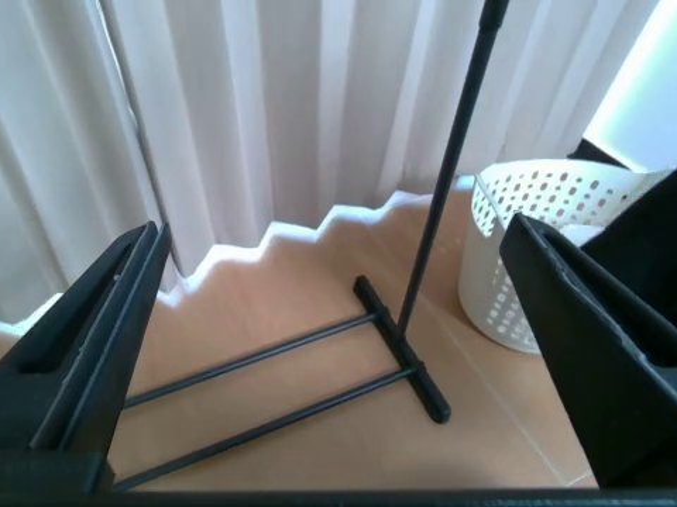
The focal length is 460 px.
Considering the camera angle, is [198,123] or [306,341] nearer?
[198,123]

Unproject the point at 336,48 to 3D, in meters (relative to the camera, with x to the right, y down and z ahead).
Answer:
(-0.007, -0.423, 0.947)

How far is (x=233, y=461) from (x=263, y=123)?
28.43 inches

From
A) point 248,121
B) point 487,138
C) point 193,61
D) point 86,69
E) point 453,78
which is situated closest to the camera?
point 86,69

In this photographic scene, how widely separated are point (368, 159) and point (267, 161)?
0.951 feet

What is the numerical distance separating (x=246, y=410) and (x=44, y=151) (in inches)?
25.64

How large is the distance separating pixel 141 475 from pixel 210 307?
1.370 ft

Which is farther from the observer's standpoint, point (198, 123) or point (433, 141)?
point (433, 141)

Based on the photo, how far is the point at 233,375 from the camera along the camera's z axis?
3.371 ft

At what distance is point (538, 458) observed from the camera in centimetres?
96.0

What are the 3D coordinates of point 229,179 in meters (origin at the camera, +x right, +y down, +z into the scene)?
(-0.256, -0.173, 1.054)

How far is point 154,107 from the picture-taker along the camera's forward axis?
832 millimetres

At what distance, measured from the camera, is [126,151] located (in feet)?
2.734

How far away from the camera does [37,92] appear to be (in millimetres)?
738

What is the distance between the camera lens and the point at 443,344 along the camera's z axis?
3.707 feet

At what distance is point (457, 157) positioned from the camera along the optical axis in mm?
710

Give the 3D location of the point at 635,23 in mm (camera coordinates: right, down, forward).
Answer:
(808, -632, 1317)

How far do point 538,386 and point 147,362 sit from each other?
0.891 m

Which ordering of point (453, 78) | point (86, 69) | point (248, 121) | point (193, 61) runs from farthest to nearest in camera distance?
1. point (453, 78)
2. point (248, 121)
3. point (193, 61)
4. point (86, 69)

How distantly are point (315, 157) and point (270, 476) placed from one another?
71.5 cm

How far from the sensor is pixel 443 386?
41.50 inches

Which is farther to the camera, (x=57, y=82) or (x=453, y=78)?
(x=453, y=78)

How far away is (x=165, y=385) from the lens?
0.978m
